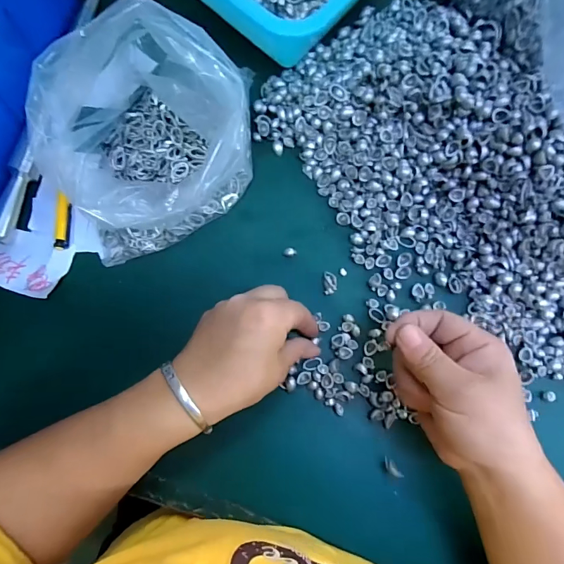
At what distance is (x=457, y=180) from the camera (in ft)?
1.123

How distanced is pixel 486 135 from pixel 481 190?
0.040m

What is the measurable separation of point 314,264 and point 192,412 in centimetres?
16.2

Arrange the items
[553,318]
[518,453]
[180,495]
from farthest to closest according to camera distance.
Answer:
[553,318] → [180,495] → [518,453]

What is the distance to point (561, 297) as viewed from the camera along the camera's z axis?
32.6 cm

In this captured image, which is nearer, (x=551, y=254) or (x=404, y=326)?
(x=404, y=326)

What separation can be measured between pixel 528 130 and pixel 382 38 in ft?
0.460

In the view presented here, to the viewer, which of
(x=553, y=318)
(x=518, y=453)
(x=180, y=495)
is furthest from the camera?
(x=553, y=318)

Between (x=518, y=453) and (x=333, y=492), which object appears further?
(x=333, y=492)

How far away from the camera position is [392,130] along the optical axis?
0.338 meters

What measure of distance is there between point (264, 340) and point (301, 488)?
13.9cm

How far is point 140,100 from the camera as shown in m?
0.350

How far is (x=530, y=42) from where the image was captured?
341mm

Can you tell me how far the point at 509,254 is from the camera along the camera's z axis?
0.330 m

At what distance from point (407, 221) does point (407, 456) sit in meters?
0.193

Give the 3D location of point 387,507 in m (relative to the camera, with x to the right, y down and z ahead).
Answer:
(0.083, 0.178, 0.296)

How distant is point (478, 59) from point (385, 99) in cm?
7.8

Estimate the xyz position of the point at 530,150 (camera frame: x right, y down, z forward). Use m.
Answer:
(0.185, -0.096, 0.318)

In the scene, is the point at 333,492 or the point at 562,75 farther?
the point at 562,75

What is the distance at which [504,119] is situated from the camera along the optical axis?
1.067ft

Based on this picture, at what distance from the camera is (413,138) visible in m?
0.338

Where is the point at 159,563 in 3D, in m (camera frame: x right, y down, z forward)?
(-0.059, 0.134, 0.171)

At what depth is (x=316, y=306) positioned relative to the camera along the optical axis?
1.087 feet
